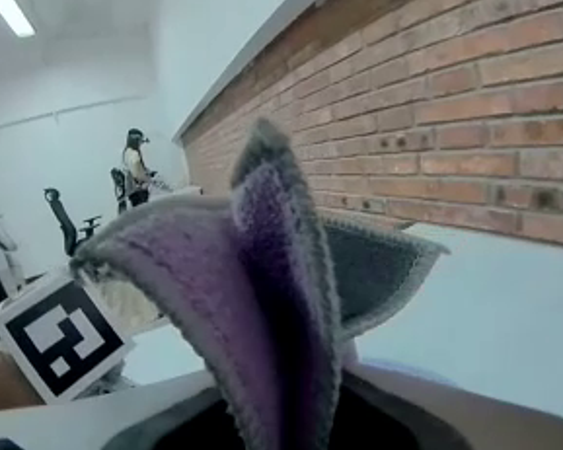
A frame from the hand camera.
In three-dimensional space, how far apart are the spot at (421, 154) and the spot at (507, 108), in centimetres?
22.8 centimetres
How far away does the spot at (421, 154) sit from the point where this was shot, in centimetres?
63.3 centimetres
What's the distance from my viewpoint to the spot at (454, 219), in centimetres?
59.6 centimetres
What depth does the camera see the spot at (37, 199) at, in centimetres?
284.2 centimetres
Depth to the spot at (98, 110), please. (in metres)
2.956 metres
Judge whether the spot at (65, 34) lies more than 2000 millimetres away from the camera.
yes
